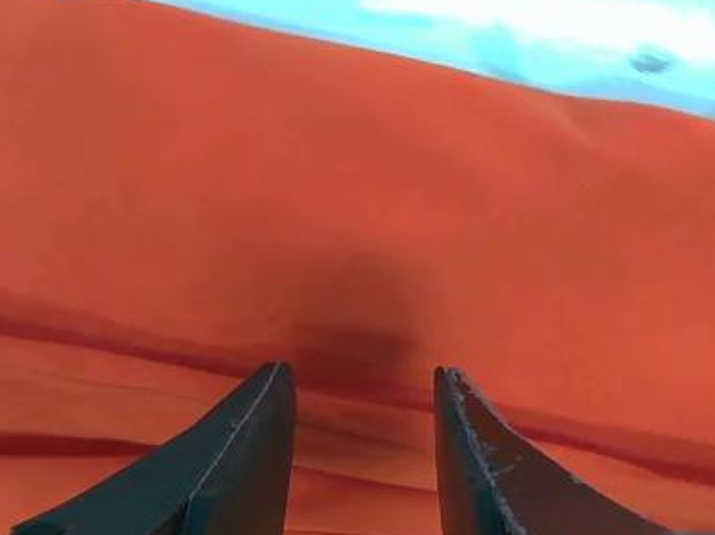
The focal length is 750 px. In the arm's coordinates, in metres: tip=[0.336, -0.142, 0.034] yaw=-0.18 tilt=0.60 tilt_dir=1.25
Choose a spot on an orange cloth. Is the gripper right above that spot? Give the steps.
Orange cloth: pixel (66, 206)
Going straight down, the gripper lands at: (357, 351)
Error right in the image ≈ -0.059 m
Error up in the image ≈ 0.033 m
Image right, in the arm's axes = (cos(yaw), sin(yaw)) = (cos(-0.18), sin(-0.18)) = (0.984, -0.179)
Image up, in the arm's axes = (-sin(yaw), cos(yaw)) = (0.179, 0.984)
Move = error right × image right + error up × image up = -0.059 × (0.984, -0.179) + 0.033 × (0.179, 0.984) = (-0.052, 0.043) m
Goal = tip + move = (0.336, -0.142) + (-0.052, 0.043) = (0.284, -0.099) m
Length of the move = √((-0.052)² + 0.043²) = 0.067 m
Lined up (within 0.02 m)? 0.067 ≥ 0.02, so no
